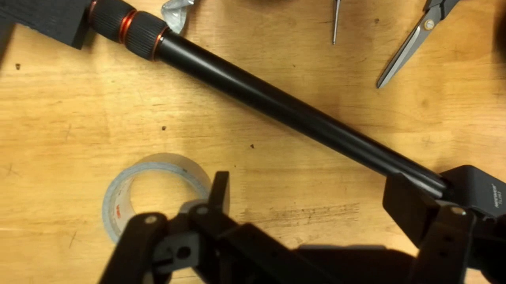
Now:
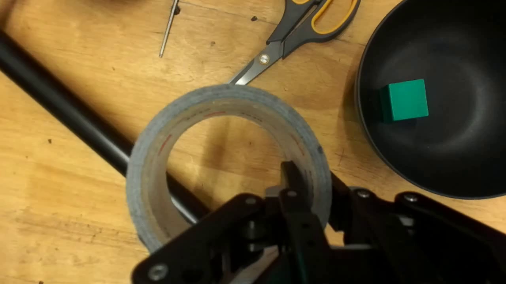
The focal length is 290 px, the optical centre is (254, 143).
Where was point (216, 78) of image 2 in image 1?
[385, 52]
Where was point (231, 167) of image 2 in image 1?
[411, 128]
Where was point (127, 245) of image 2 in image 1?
[339, 217]
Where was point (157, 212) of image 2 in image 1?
moved
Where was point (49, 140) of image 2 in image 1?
[251, 146]
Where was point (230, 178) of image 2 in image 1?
[412, 137]
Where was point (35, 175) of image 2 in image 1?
[246, 180]
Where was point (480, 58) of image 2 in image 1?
out of view
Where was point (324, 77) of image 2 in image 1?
[475, 29]
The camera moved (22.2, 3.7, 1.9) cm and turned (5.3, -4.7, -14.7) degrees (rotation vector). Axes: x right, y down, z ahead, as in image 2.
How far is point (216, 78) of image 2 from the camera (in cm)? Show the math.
Same point in image 1: (385, 52)
Lens distortion: small
Corrected for the turn = (385, 52) rotated by (-5.3, 4.7, 14.7) degrees = (428, 117)
Shift in x = 428 − 216 = 212 px
Pixels from centre = 428 − 254 = 174 px
Depth = (focal length × move right − pixels from centre × move ahead) ÷ shift = (290 × 22.2 − 174 × 1.9) ÷ 212 = (6438 − 330.6) ÷ 212 = 6107.4 ÷ 212 = 28.8 cm
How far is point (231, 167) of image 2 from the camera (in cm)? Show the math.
Same point in image 1: (411, 128)
Lens distortion: small
Corrected for the turn = (411, 128) rotated by (-5.3, 4.7, 14.7) degrees = (439, 200)
Shift in x = 439 − 231 = 208 px
Pixels from centre = 439 − 254 = 185 px
Depth = (focal length × move right − pixels from centre × move ahead) ÷ shift = (290 × 22.2 − 185 × 1.9) ÷ 208 = (6438 − 351.5) ÷ 208 = 6086.5 ÷ 208 = 29.3 cm
